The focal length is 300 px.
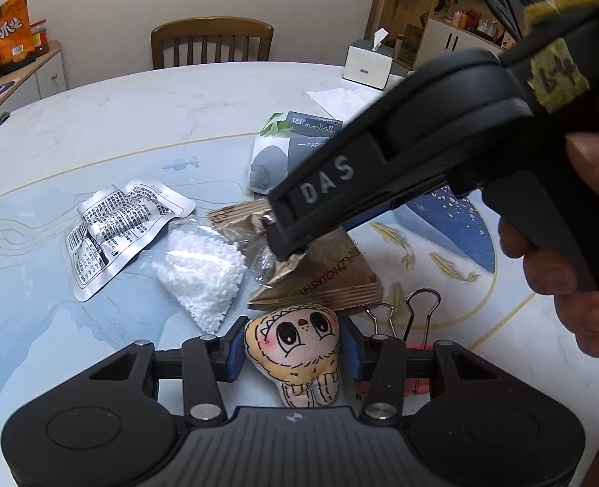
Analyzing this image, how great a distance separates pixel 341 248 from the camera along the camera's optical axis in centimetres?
17.3

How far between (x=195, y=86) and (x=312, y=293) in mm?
400

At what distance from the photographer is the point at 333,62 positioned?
122.0 cm

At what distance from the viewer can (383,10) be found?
2.295 metres

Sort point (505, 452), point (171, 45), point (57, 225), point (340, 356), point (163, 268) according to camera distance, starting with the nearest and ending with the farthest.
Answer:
point (505, 452), point (340, 356), point (163, 268), point (57, 225), point (171, 45)

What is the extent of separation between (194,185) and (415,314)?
20.7 centimetres

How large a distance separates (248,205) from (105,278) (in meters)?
0.111

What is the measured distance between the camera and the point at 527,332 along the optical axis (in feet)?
0.654

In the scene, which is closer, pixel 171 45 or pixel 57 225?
pixel 57 225

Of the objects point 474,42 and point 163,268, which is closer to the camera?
point 163,268

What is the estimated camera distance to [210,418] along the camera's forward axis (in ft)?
0.182

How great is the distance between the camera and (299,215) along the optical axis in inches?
3.78

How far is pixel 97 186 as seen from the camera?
0.231 meters

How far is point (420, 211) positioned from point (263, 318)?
206mm

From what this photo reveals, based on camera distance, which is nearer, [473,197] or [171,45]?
[473,197]

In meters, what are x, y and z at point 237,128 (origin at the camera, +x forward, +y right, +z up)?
(0.324, -0.071, 0.133)

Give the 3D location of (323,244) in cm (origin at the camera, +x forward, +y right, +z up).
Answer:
(16.7, 1.3, -0.1)

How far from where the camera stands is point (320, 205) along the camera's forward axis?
0.088 metres

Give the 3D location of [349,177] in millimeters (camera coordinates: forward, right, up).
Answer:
(77, 13, 17)

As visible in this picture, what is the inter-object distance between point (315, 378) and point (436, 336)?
4.23 inches

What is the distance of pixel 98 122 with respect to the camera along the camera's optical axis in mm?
307

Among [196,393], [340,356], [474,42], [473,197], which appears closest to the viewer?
[196,393]

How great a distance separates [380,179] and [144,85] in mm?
491
